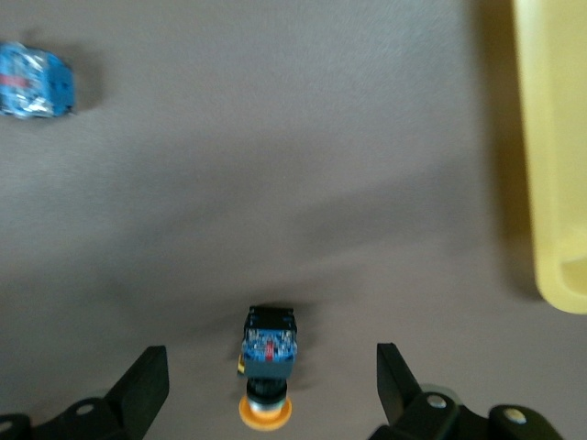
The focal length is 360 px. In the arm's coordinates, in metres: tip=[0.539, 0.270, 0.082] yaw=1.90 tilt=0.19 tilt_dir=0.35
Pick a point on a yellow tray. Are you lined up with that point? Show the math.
Yellow tray: at (551, 27)
Going straight down, the gripper lands at: (277, 269)
Error right in the image ≈ 0.162 m
Error up in the image ≈ 0.151 m
Image right, in the arm's axes = (cos(yaw), sin(yaw)) = (cos(1.90), sin(1.90)) = (-0.323, 0.946)
Image up, in the arm's axes = (-sin(yaw), cos(yaw)) = (-0.946, -0.323)
Move = error right × image right + error up × image up = 0.162 × (-0.323, 0.946) + 0.151 × (-0.946, -0.323) = (-0.195, 0.104) m
New position = tip + move = (0.539, 0.270) + (-0.195, 0.104) = (0.344, 0.374) m
Length of the move = √((-0.195)² + 0.104²) = 0.221 m
Lined up (within 0.02 m)? 0.221 ≥ 0.02, so no
